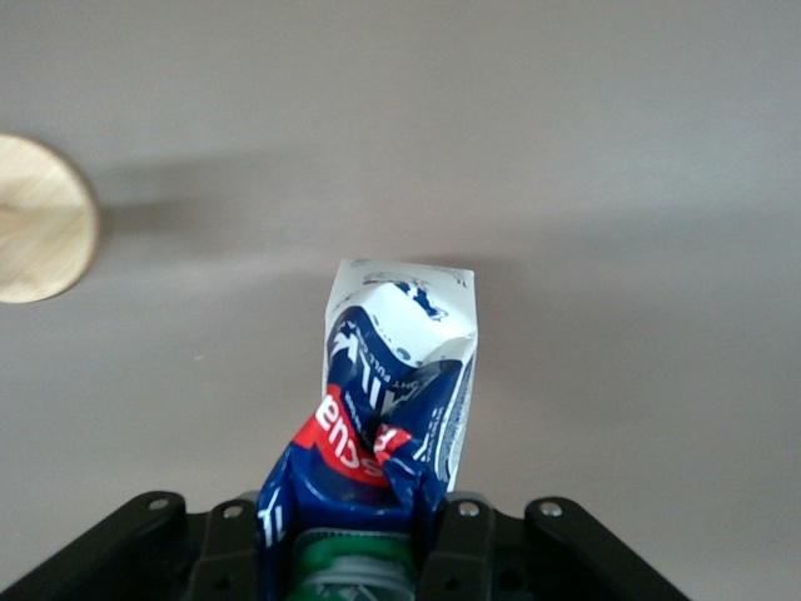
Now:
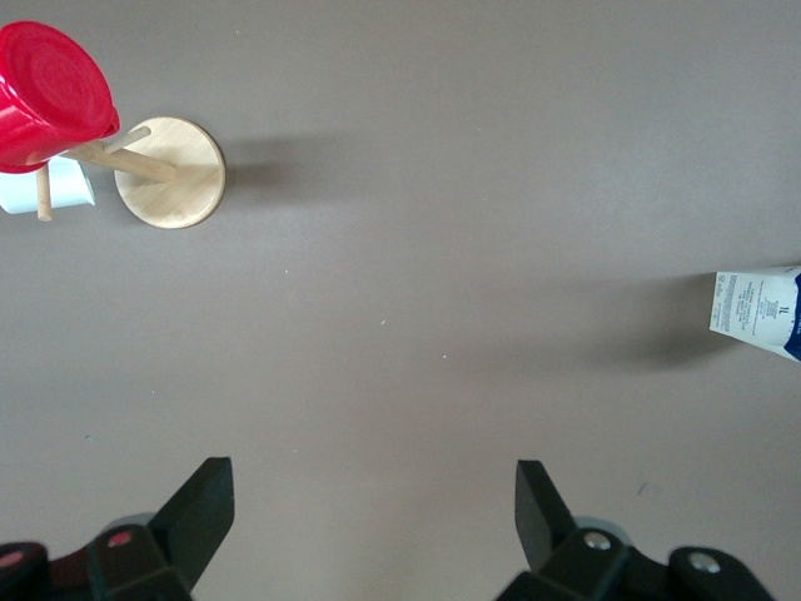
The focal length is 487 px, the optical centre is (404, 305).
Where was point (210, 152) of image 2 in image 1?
[69, 185]
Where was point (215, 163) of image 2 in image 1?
[78, 203]
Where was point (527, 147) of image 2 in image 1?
[553, 162]
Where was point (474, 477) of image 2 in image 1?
out of view
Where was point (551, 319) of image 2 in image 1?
[593, 413]
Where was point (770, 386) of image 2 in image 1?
out of view
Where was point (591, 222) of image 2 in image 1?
[650, 271]
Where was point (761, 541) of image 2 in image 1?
out of view
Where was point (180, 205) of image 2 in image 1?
[30, 269]
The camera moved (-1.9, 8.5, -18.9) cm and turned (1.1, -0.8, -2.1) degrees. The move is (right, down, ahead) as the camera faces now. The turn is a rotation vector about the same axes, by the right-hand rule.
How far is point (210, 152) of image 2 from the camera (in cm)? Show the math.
Same point in image 1: (69, 185)
Lens distortion: small
With the camera's turn undone = (69, 185) rotated by (-1.1, 0.8, 2.1) degrees = (85, 184)
Shift in x = 85 - 210 = -125 px
Pixels from centre = 85 - 404 = -319 px
Depth = (focal length * move right - pixels from centre * move ahead) / shift = (487 * (-1.9) - (-319) * (-18.9)) / (-125) = (-925.3 - 6029.1) / (-125) = -6954.4 / (-125) = 55.6 cm
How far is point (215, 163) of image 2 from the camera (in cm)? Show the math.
Same point in image 1: (78, 203)
Lens distortion: small
With the camera's turn undone = (78, 203) rotated by (-1.1, 0.8, 2.1) degrees = (93, 202)
Shift in x = 93 - 215 = -122 px
Pixels from centre = 93 - 404 = -311 px
Depth = (focal length * move right - pixels from centre * move ahead) / shift = (487 * (-1.9) - (-311) * (-18.9)) / (-122) = (-925.3 - 5877.9) / (-122) = -6803.2 / (-122) = 55.8 cm
